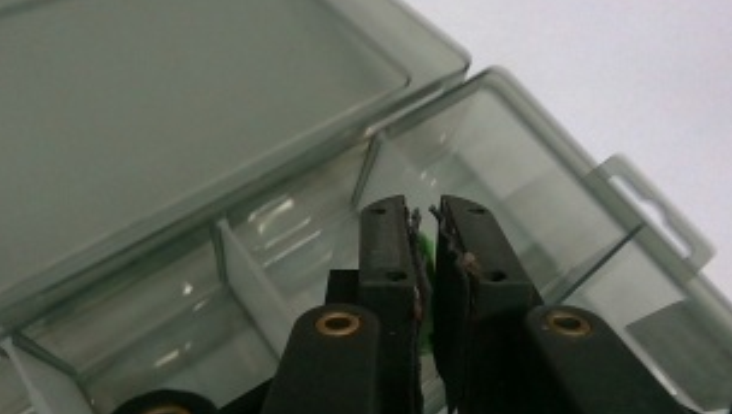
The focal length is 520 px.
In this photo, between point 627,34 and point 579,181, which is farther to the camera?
point 627,34

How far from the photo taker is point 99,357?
13.9 centimetres

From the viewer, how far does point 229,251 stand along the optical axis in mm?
128

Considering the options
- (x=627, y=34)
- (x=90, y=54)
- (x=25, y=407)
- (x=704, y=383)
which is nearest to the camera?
(x=25, y=407)

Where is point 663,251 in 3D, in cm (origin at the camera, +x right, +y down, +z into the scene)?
(8.5, 1.3, 14.7)

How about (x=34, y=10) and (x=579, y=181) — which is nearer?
(x=579, y=181)

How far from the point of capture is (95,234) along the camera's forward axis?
149mm

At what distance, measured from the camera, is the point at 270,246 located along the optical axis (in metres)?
0.16

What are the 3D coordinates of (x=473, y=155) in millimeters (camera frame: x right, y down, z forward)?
(38, -18, 187)

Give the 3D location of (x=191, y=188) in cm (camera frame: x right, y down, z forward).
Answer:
(-5.4, -0.6, 16.3)

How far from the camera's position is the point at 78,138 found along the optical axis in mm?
165

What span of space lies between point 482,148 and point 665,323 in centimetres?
7.9

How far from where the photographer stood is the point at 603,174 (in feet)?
0.51

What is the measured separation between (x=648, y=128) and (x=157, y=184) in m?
0.20

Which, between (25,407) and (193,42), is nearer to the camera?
(25,407)

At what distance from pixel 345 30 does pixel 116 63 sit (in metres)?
0.08

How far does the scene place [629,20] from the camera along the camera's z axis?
253 millimetres

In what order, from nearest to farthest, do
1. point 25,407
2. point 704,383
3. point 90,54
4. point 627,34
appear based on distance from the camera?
point 25,407, point 704,383, point 90,54, point 627,34

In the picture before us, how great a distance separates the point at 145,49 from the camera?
18.6cm

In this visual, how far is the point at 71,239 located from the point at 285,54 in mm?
97

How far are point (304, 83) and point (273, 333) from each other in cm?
9.4

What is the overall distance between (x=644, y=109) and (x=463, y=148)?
0.10 metres

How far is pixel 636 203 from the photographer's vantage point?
0.16 metres
